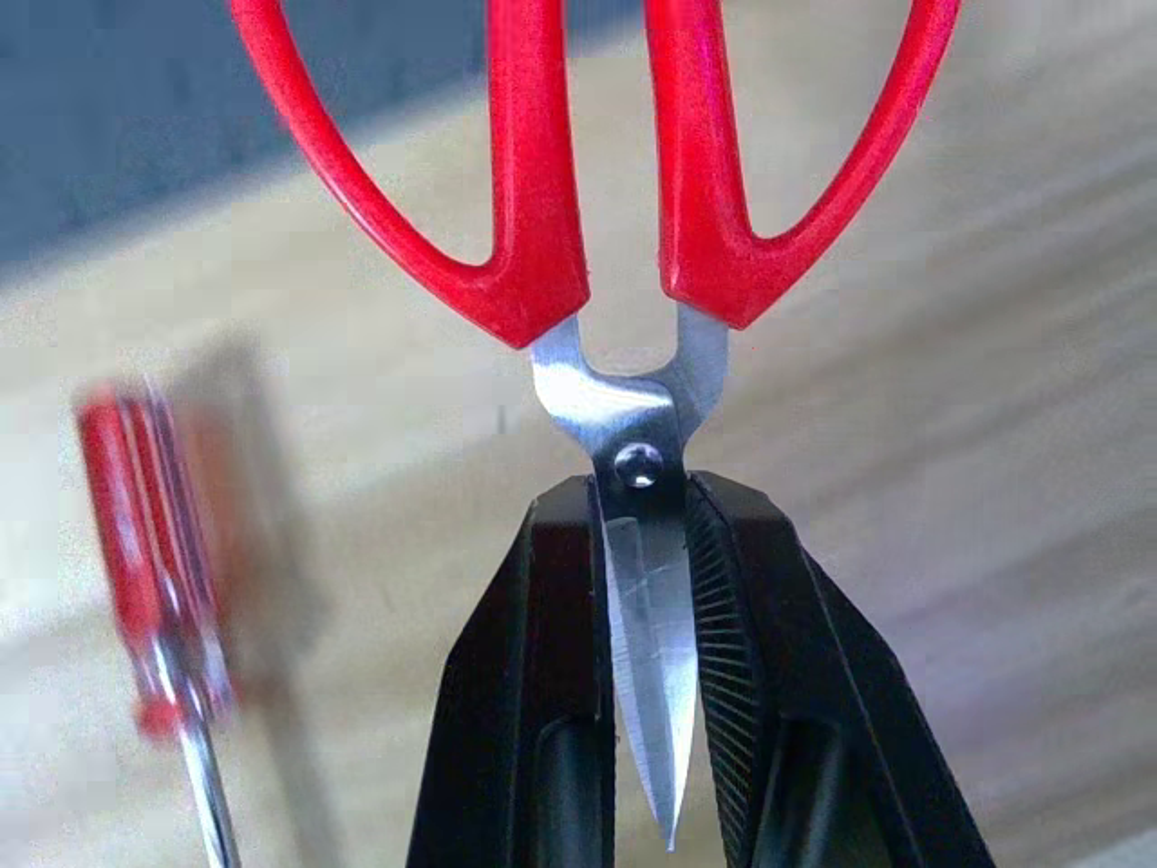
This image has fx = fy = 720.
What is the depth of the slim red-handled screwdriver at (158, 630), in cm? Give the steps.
Physical size ≈ 2.4 cm
Endpoints: (121, 639), (218, 618)
Size in pixels = sqrt((218 - 121)^2 + (639 - 618)^2) = 99 px
Depth = focal length * physical size / size in pixels = 720 * 2.4 / 99 = 17.5 cm
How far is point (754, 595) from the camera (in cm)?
7.1
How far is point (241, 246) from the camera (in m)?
0.205
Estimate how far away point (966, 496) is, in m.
0.166
